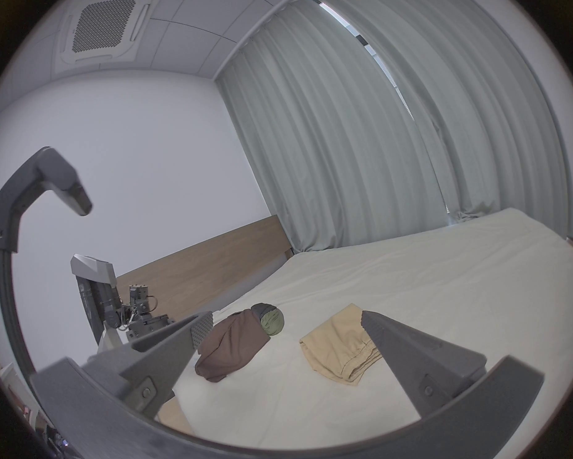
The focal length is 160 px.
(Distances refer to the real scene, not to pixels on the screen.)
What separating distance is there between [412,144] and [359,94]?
52.5 cm

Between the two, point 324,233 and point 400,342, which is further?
point 324,233

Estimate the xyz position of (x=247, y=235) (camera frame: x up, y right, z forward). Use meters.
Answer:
(-0.050, -0.340, 1.394)

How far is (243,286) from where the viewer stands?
1.221 m

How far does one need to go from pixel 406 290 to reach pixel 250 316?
709 millimetres

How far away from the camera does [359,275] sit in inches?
31.89

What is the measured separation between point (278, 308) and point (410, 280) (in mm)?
657

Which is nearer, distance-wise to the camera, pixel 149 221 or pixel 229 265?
pixel 149 221

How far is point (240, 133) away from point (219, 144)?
317 millimetres

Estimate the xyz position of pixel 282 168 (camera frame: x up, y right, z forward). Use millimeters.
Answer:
(596, -35, 1527)

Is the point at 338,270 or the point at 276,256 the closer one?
the point at 338,270

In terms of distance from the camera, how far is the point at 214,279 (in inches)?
41.99

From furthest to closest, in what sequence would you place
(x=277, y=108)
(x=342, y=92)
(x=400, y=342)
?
1. (x=277, y=108)
2. (x=342, y=92)
3. (x=400, y=342)

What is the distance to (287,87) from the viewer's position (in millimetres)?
1178

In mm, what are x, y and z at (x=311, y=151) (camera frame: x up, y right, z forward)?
(659, 213, 1269)

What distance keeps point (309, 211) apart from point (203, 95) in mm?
1835

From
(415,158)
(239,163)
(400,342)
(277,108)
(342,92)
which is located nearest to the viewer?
(400,342)

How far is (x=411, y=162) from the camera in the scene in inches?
34.78

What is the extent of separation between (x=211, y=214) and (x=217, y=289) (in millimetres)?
588

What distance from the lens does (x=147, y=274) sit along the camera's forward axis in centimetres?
76.0

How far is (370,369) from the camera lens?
30.7cm

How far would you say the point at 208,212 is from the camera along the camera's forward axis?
1220 mm

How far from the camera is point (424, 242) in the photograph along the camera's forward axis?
0.805m
